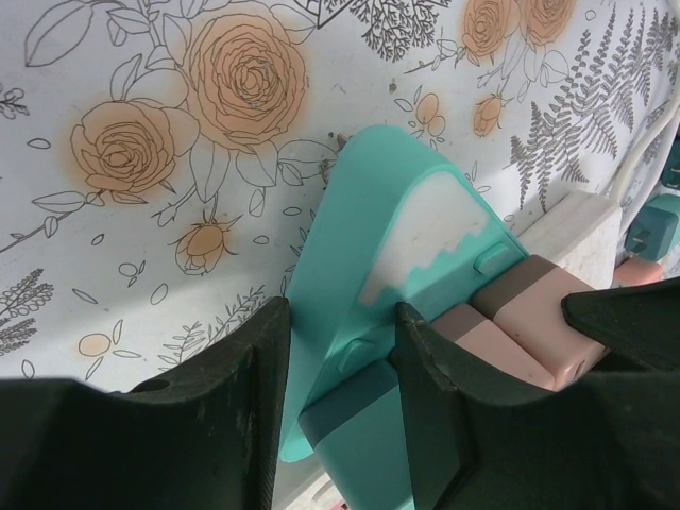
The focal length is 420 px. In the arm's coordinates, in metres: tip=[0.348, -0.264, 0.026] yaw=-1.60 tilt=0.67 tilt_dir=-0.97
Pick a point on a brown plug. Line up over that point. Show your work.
Brown plug: at (531, 282)
Going straight down, the gripper lands at: (339, 308)
Gap right in the picture ~ 0.078 m
Gap up in the picture ~ -0.004 m
Picture right, in the arm's axes = (cos(yaw), sin(yaw)) = (cos(-1.60), sin(-1.60)) = (-0.029, -1.000)
Picture up, in the arm's axes = (-sin(yaw), cos(yaw)) = (1.000, -0.029)
Move = gap right * picture right + gap up * picture up = 0.078 * (-0.029, -1.000) + (-0.004) * (1.000, -0.029) = (-0.006, -0.078) m
Target = tip + move = (0.348, -0.264) + (-0.006, -0.078) = (0.342, -0.342) m
Length of the move = sqrt((-0.006)**2 + (-0.078)**2) = 0.078 m
Already lined up (within 0.02 m)? 0.078 >= 0.02, so no
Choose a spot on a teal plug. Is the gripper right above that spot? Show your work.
Teal plug: at (367, 457)
Going straight down, the gripper lands at: (339, 308)
Gap right in the picture ~ -0.011 m, ignoring height (the point only appears right of the landing spot because of the viewpoint)
Gap up in the picture ~ -0.035 m
Picture right, in the arm's axes = (cos(yaw), sin(yaw)) = (cos(-1.60), sin(-1.60)) = (-0.029, -1.000)
Picture up, in the arm's axes = (-sin(yaw), cos(yaw)) = (1.000, -0.029)
Move = gap right * picture right + gap up * picture up = -0.011 * (-0.029, -1.000) + (-0.035) * (1.000, -0.029) = (-0.035, 0.012) m
Target = tip + move = (0.348, -0.264) + (-0.035, 0.012) = (0.313, -0.252) m
Length of the move = sqrt((-0.035)**2 + 0.012**2) = 0.037 m
Lined up (within 0.02 m)? 0.037 >= 0.02, so no
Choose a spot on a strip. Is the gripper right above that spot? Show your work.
Strip: at (579, 231)
Going straight down, the gripper lands at: (339, 308)
Gap right in the picture ~ 0.166 m
Gap up in the picture ~ -0.014 m, ignoring height (the point only appears above the landing spot because of the viewpoint)
Picture right, in the arm's axes = (cos(yaw), sin(yaw)) = (cos(-1.60), sin(-1.60)) = (-0.029, -1.000)
Picture up, in the arm's axes = (-sin(yaw), cos(yaw)) = (1.000, -0.029)
Move = gap right * picture right + gap up * picture up = 0.166 * (-0.029, -1.000) + (-0.014) * (1.000, -0.029) = (-0.019, -0.166) m
Target = tip + move = (0.348, -0.264) + (-0.019, -0.166) = (0.329, -0.430) m
Length of the move = sqrt((-0.019)**2 + (-0.166)**2) = 0.167 m
Lined up (within 0.02 m)? 0.167 >= 0.02, so no
